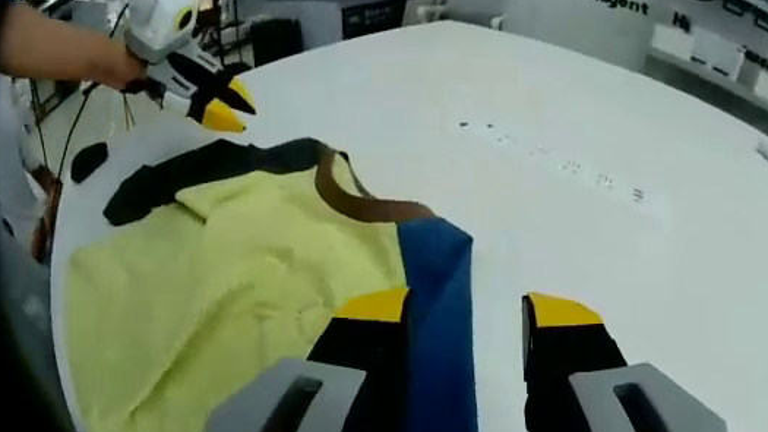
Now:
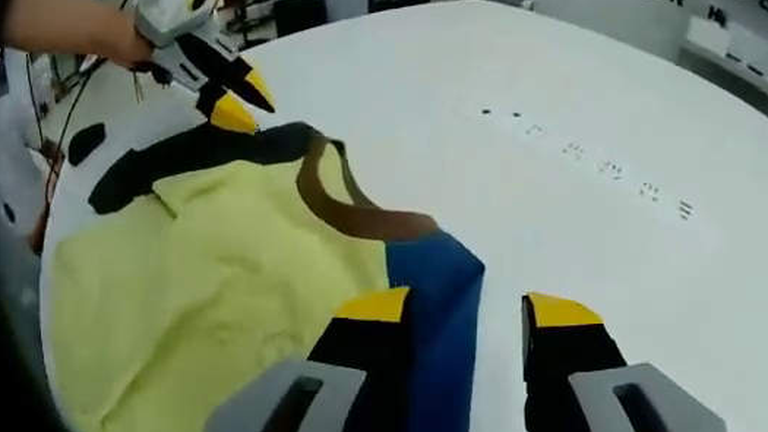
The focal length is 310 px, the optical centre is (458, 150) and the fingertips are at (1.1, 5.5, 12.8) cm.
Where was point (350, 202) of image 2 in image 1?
[362, 198]
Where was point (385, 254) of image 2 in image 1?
[397, 232]
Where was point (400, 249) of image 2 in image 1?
[407, 229]
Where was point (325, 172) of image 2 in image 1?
[338, 173]
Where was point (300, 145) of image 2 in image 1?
[311, 156]
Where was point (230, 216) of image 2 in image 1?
[255, 217]
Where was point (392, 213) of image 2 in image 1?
[395, 202]
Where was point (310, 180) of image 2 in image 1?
[326, 181]
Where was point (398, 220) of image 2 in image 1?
[401, 208]
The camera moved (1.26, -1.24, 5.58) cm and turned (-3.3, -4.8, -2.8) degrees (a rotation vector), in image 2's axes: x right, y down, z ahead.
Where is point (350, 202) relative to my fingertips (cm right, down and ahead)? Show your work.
Same point in image 1: (362, 198)
Lens distortion: small
Corrected for the turn = (362, 198) rotated by (3.3, 4.8, 2.8) degrees = (389, 175)
Shift in x = 389 - 350 = 39 px
Pixels from centre = 389 - 458 = -69 px
Depth = (focal length * move right - pixels from centre * move ahead) / shift = (310 * 1.26 - (-69) * 5.58) / 39 = (390.6 - (-385.02)) / 39 = 775.62 / 39 = 19.9 cm
Right of the camera: about -7.4 cm
Down from the camera: about 3.5 cm
From the fingertips = (right, down, depth) - fingertips = (-7.4, 3.5, 19.9) - (1.1, 5.5, 12.8) = (-8.5, -2.0, 7.1) cm
If I closed now, would that point be between the fingertips? no
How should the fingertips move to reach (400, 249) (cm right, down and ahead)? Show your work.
Same point in image 1: (407, 229)
Lens distortion: too large to triangulate
Depth by eye: about 17.6 cm
Right of the camera: about -3.5 cm
Down from the camera: about 5.9 cm
From the fingertips = (right, down, depth) - fingertips = (-3.5, 5.9, 17.6) - (1.1, 5.5, 12.8) = (-4.6, 0.4, 4.8) cm
If I closed now, would that point be between the fingertips? no
